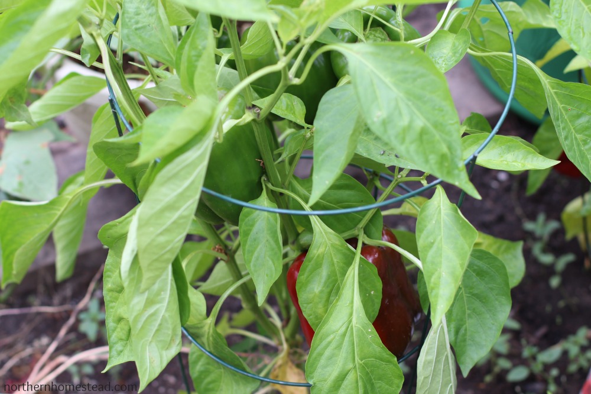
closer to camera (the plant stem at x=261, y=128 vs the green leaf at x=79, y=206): the plant stem
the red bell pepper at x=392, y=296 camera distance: 0.54 m
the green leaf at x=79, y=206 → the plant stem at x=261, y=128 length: 0.20 m
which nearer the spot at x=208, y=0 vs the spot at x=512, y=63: the spot at x=208, y=0
